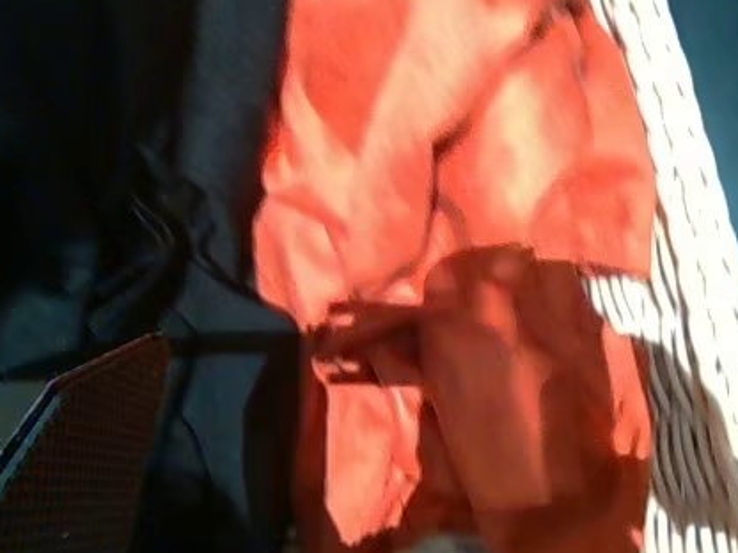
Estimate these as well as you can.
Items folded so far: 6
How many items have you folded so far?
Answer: You have folded 6 items so far.
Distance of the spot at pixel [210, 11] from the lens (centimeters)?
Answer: About 16.9 cm
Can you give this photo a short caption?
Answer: Crumpled fabrics in bright sunlight
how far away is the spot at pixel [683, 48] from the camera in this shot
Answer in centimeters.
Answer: About 20.0 cm
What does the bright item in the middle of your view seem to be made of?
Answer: Thin woven fabric
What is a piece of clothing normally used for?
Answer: It is worn to cover and protect the body.
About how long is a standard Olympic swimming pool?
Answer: 50 metres
